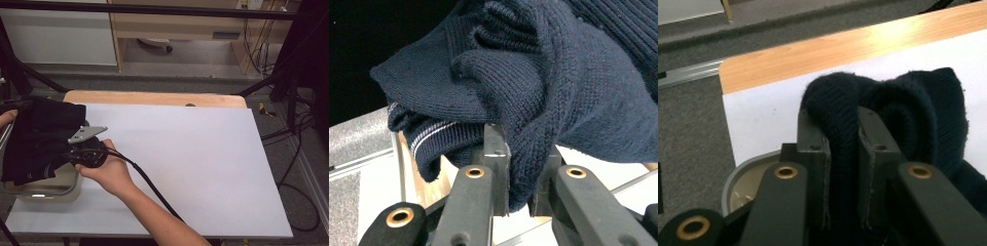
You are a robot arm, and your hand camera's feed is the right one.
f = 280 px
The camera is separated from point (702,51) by 128.8 cm.
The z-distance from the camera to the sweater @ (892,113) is 12.4 cm.
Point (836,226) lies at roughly 9.3 cm from the camera.
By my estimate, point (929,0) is 160.0 cm from the camera.
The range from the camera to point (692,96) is 113.8 cm.
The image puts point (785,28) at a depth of 140.6 cm.
